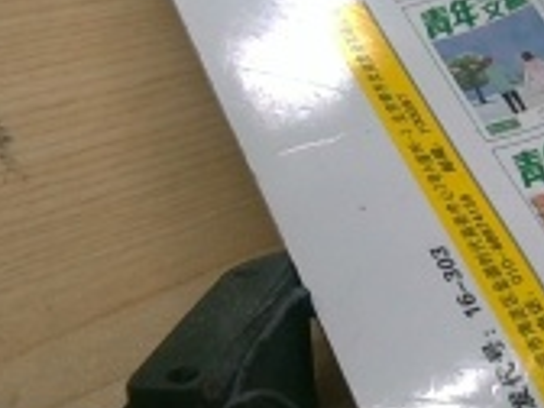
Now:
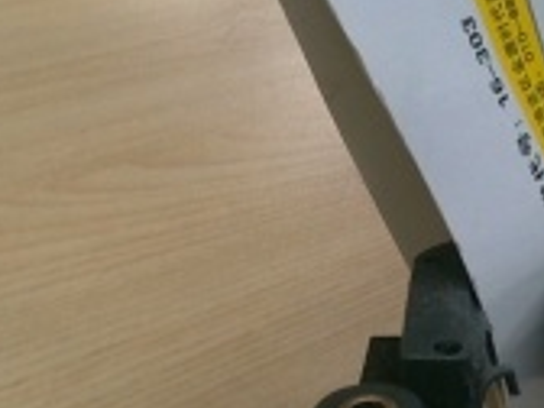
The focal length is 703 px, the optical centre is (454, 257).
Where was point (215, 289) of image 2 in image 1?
hidden
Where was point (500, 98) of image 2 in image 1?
moved
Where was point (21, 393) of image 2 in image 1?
[67, 114]
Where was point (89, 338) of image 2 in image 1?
[148, 63]
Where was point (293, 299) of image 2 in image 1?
hidden
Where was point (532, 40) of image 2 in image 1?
moved
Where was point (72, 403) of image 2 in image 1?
[128, 131]
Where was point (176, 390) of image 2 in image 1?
hidden
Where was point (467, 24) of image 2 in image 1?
moved
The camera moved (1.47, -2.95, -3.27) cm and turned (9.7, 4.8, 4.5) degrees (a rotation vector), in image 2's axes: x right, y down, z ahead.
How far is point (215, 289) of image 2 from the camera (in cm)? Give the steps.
Same point in image 1: hidden, so can't triangulate
Depth by eye ~ 18.7 cm
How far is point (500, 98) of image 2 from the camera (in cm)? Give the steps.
Same point in image 1: it moved, so can't triangulate
Depth by eye ~ 9.3 cm
